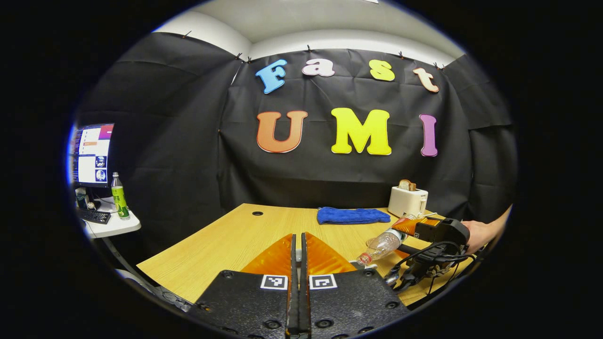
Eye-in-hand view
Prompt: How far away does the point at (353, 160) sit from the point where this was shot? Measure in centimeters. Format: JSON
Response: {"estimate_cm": 76.2}

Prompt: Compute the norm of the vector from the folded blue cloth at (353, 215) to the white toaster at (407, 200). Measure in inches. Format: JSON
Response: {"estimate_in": 10.6}

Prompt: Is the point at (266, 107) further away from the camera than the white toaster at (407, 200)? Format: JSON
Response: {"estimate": true}

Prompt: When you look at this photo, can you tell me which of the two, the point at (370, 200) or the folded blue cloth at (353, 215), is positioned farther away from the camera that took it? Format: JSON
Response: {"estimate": "point at (370, 200)"}

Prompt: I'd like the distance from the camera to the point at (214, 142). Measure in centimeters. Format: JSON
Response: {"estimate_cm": 85.7}

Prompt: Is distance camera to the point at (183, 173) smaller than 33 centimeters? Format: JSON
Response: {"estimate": false}

